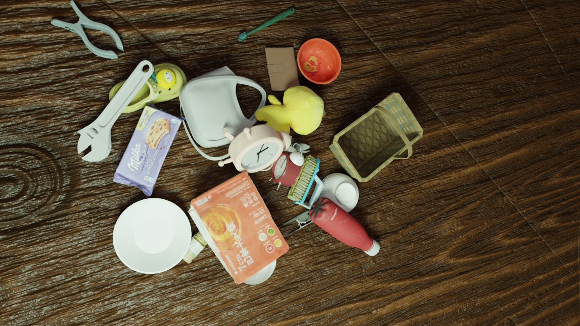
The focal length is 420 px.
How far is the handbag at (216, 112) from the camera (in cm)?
106.5
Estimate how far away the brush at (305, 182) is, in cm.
111.6
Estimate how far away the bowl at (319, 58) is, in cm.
116.2
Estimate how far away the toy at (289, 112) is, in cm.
110.2
